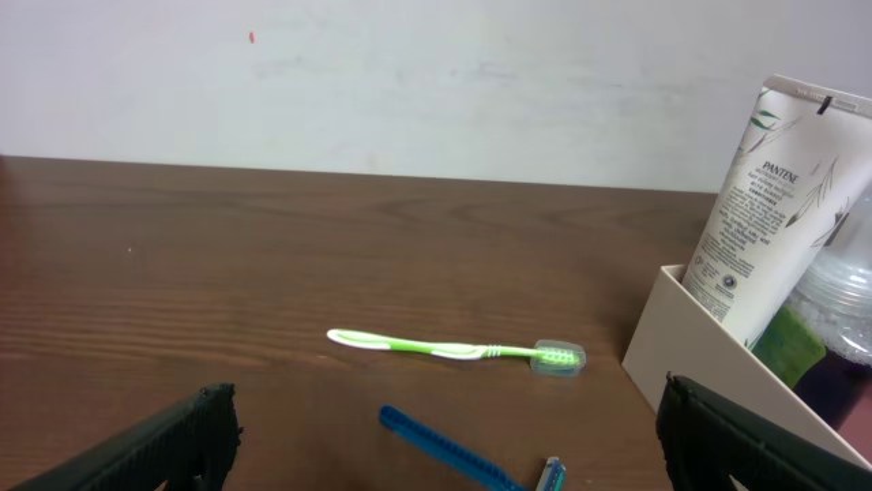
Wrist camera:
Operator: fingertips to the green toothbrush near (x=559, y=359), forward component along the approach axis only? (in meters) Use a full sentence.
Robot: In the gripper's forward direction, the gap from the tips to the green toothbrush near (x=559, y=359) measures 0.177 m.
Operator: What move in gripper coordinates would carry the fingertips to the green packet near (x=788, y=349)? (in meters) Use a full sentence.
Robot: Using the gripper's own axes, the move from the fingertips to the green packet near (x=788, y=349) is 0.196 m right, 0.088 m down and 0.125 m forward.
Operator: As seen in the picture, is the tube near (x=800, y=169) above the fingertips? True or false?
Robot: True.
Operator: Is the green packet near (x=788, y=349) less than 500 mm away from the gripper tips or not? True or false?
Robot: true
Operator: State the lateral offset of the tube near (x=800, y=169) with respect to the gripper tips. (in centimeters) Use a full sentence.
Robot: Centering the tool tip on the tube near (x=800, y=169) calls for a sideways translation of 17.8 cm right.
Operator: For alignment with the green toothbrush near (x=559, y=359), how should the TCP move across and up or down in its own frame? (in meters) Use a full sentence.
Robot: Aligning the claw with the green toothbrush near (x=559, y=359) in gripper coordinates takes 0.086 m right and 0.139 m down.
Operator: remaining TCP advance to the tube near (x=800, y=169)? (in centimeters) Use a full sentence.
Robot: Measured along the approach axis, the fingertips are short of the tube near (x=800, y=169) by 14.0 cm.
